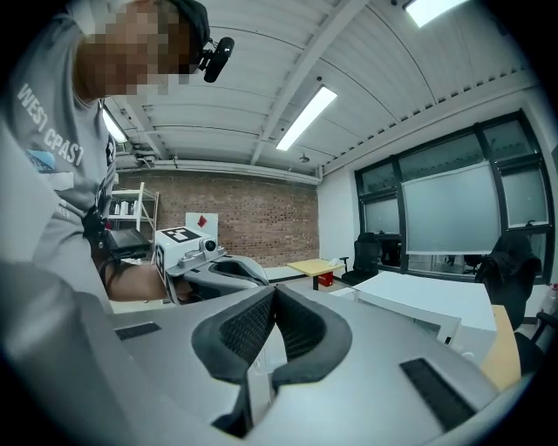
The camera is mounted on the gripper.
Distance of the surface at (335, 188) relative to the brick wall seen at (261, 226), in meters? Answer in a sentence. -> As the crow flies, the brick wall seen at (261, 226) to the surface at (335, 188) is 2.093 meters.
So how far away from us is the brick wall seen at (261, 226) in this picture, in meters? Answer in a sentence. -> The range from the camera to the brick wall seen at (261, 226) is 3.066 meters.
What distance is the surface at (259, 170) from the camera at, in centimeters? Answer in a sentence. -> In this image, the depth of the surface at (259, 170) is roughly 274.4 centimeters.
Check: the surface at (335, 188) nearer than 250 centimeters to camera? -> No
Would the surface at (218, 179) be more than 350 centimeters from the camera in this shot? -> No
